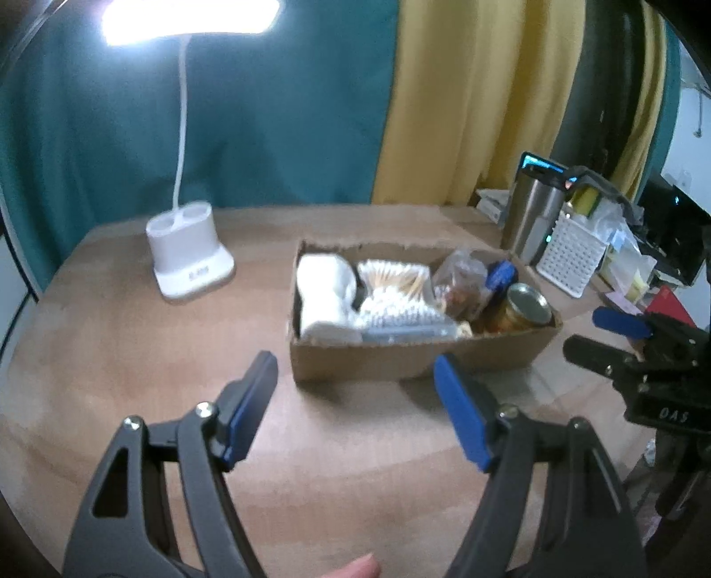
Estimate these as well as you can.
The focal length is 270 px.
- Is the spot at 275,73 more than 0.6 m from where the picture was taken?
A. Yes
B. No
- B
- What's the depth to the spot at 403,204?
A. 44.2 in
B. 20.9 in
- B
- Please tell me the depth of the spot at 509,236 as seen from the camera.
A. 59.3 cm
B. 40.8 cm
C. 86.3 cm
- B
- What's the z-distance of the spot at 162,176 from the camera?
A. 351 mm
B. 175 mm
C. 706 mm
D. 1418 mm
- A
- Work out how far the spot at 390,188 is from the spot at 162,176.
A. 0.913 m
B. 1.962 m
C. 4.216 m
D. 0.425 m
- D
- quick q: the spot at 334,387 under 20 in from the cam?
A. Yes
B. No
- A
